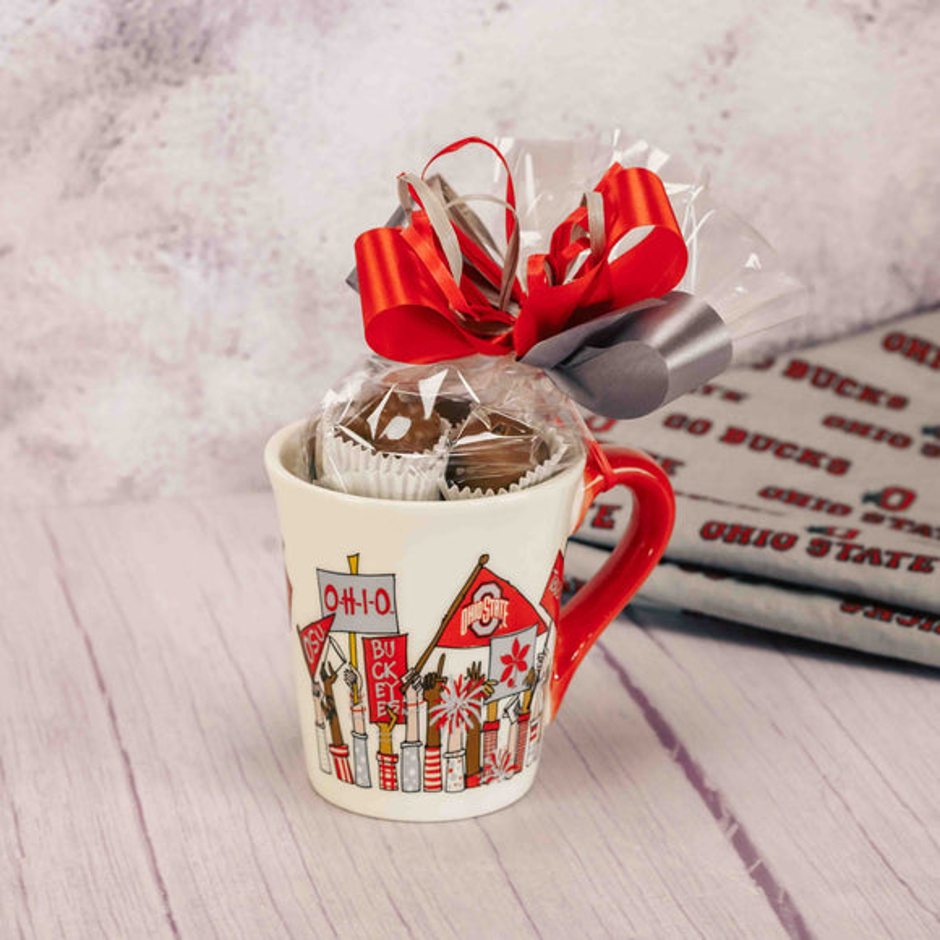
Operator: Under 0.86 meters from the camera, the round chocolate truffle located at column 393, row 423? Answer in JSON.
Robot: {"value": true}
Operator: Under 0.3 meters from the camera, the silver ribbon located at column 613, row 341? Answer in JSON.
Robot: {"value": false}
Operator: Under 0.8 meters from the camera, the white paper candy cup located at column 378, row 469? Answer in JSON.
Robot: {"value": true}
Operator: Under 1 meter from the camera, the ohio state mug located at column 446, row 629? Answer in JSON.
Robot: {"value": true}
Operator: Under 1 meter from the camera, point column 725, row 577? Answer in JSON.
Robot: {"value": true}
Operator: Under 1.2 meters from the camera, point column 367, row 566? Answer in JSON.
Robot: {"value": true}
